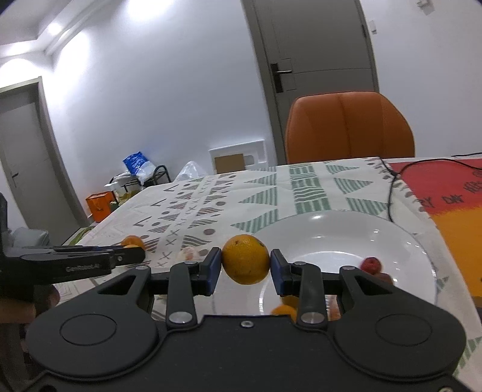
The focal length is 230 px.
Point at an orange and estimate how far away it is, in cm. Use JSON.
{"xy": [245, 255], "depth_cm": 12.4}
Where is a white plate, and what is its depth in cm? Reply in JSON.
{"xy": [332, 240], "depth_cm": 25.0}
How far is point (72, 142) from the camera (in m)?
2.035
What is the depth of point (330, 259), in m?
0.236
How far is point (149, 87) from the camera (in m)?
1.647
